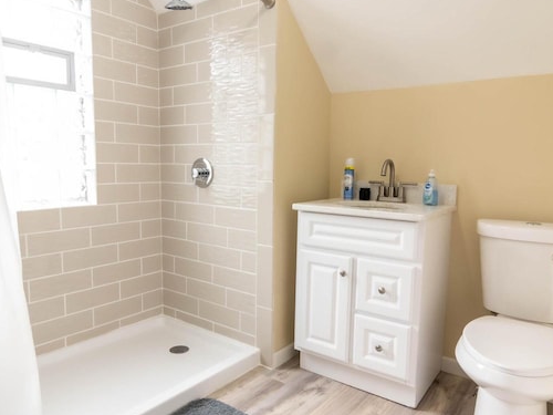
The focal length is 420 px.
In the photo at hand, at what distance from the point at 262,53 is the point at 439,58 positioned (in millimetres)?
858

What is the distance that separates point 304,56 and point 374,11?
428mm

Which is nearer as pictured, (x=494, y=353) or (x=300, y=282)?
(x=494, y=353)

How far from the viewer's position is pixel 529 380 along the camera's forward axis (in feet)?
4.65

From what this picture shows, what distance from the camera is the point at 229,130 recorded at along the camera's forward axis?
7.43ft

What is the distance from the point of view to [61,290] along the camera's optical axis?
2163 millimetres

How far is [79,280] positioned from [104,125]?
86 cm

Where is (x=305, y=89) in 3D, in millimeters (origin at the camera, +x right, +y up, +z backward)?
(158, 644, -2293)

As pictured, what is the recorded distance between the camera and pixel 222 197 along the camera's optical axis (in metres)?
2.33

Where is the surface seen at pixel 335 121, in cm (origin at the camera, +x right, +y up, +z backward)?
(35, 52, -252)

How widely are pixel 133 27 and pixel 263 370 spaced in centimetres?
205

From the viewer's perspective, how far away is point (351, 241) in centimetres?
198

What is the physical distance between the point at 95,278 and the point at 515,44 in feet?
7.81

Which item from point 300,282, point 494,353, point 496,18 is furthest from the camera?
point 300,282

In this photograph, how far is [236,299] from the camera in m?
2.34

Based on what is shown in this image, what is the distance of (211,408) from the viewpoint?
182 centimetres

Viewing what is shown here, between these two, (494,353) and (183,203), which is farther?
(183,203)

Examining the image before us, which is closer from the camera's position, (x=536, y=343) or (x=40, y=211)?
(x=536, y=343)

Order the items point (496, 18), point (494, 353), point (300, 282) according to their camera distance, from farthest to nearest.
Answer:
point (300, 282)
point (496, 18)
point (494, 353)

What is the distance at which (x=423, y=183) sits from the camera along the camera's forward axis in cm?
225

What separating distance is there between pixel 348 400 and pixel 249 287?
2.44 feet

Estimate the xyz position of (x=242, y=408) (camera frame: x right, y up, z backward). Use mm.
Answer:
(-151, -897, -1855)

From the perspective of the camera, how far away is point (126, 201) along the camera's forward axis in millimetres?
2434
